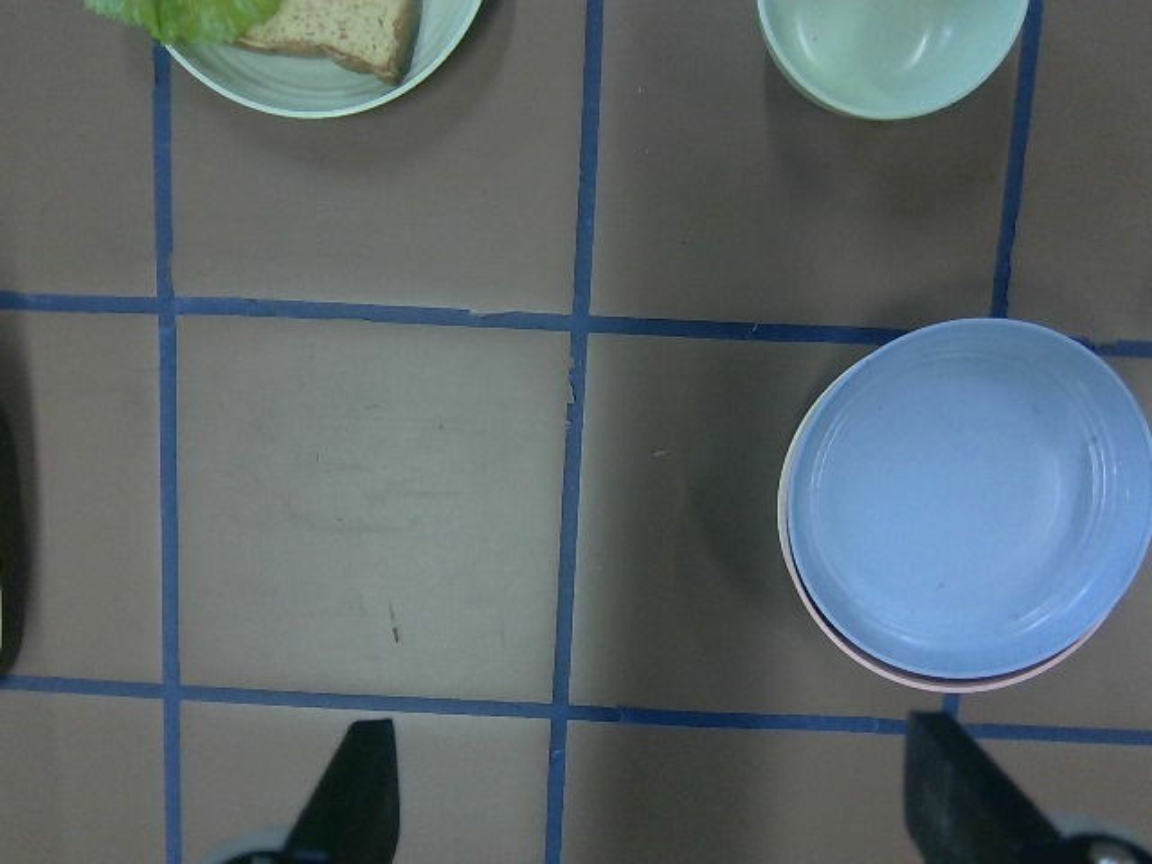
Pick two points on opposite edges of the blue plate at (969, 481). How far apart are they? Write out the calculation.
True size ~ 20.3 cm
Edge pixels: (969, 321), (969, 677)
Size in pixels = 677 - 321 = 356 px
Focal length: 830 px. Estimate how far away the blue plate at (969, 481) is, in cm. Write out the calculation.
Depth = focal length * true size / size in pixels = 830 * 20.3 / 356 = 47.3 cm
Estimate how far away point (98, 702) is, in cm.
52.4
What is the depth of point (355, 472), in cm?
50.2
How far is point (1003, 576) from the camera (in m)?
0.50
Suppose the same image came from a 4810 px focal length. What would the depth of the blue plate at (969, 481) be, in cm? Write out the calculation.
Depth = focal length * true size / size in pixels = 4810 * 20.3 / 356 = 274.3 cm
